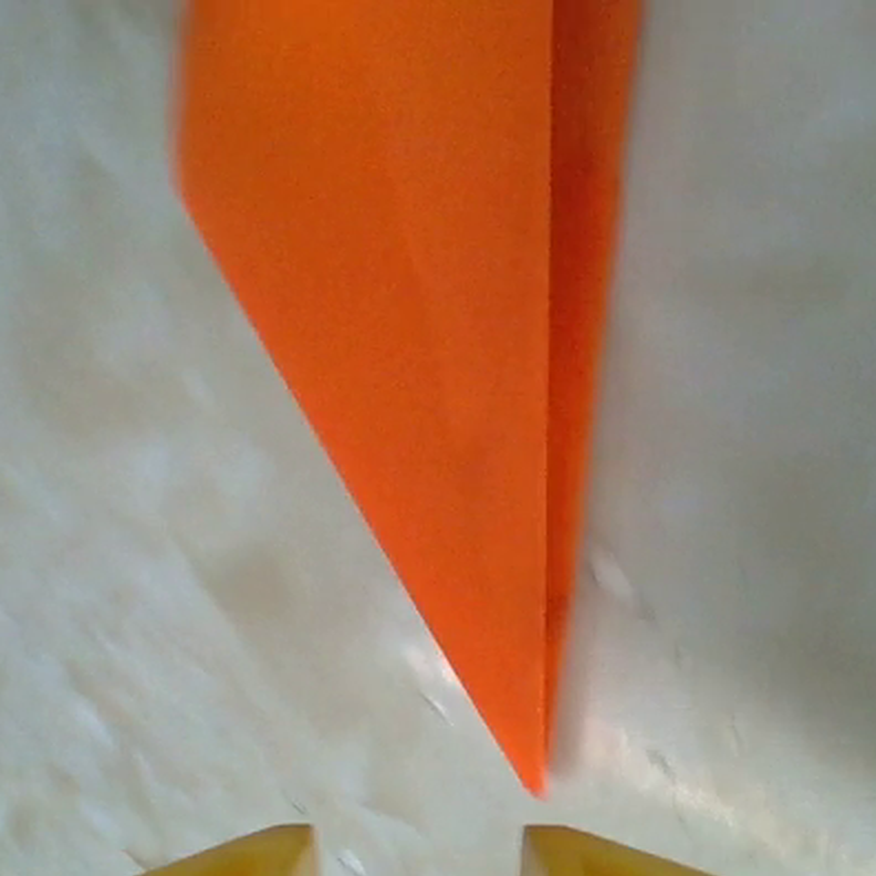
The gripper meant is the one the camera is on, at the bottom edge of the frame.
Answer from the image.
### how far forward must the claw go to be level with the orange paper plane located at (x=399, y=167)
9.1 cm

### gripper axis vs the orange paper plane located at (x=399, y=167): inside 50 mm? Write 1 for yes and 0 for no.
0

